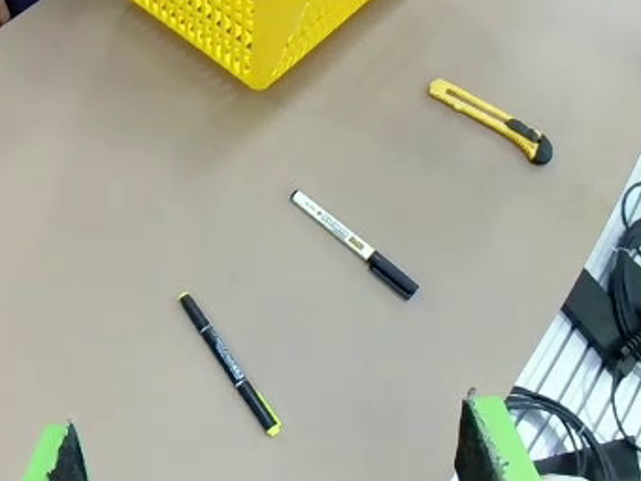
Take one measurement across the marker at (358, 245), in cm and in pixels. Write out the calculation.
Physical size ~ 13.7 cm
Opposite edges: (295, 190), (412, 293)
Size in the image = sqrt((412 - 295)**2 + (293 - 190)**2) = 156 px
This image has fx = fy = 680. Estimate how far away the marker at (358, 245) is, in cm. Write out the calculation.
Depth = focal length * physical size / size in the image = 680 * 13.7 / 156 = 59.7 cm
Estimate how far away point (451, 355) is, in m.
0.55
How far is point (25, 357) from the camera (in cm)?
51.8
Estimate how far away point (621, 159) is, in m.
0.67
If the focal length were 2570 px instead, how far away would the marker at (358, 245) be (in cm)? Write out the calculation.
Depth = focal length * physical size / size in the image = 2570 * 13.7 / 156 = 225.7 cm
